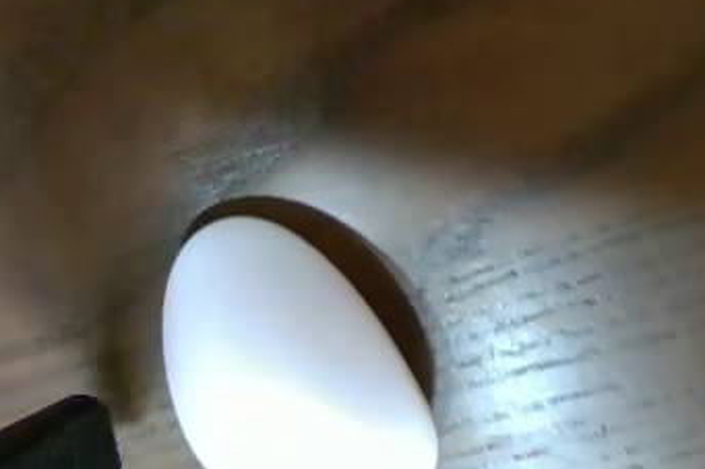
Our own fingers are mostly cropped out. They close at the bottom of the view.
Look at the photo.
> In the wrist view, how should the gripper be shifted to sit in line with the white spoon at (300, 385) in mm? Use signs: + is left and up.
[+15, +15]
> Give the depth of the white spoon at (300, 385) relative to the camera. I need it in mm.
86
